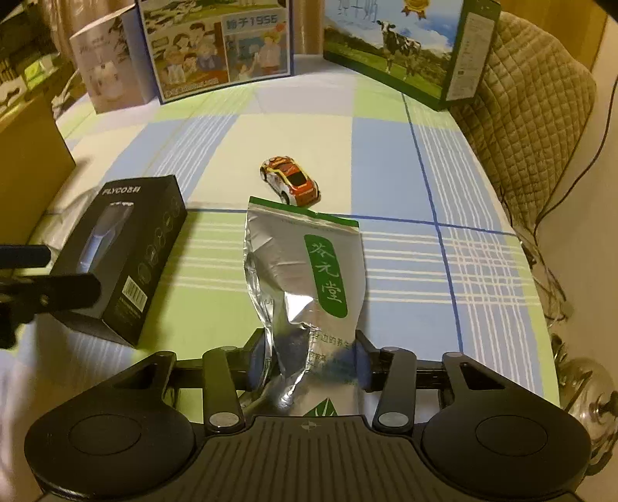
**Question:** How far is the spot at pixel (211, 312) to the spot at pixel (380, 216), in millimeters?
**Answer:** The distance is about 153 millimeters.

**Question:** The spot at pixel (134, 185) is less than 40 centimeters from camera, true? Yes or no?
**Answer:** Yes

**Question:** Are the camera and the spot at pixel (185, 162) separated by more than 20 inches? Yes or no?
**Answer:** No

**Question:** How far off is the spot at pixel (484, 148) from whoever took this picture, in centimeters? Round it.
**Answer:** It's 53 centimeters away.

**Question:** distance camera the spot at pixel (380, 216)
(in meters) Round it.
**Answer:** Roughly 0.24 meters.

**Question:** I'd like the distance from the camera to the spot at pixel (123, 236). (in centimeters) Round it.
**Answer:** Looks like 17 centimeters.

